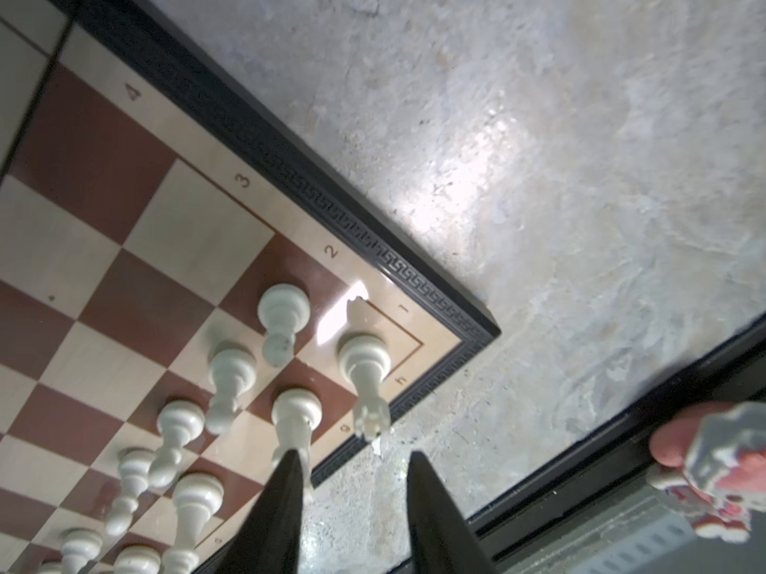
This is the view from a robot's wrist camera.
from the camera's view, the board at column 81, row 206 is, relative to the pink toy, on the left.
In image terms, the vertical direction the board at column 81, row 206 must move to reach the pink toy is down.
